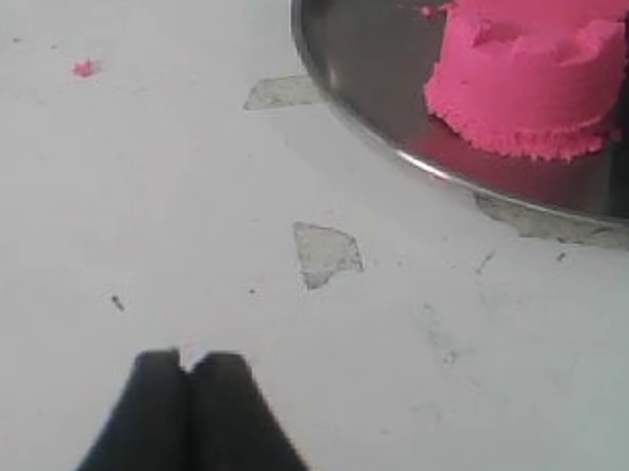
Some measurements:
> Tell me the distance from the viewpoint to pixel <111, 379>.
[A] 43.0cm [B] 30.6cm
B
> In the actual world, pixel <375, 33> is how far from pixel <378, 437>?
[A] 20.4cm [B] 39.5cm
A
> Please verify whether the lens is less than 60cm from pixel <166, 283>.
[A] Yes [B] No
A
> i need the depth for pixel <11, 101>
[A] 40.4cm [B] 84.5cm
A
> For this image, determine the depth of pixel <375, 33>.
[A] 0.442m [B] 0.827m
A
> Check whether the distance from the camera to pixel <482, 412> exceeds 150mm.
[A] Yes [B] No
A
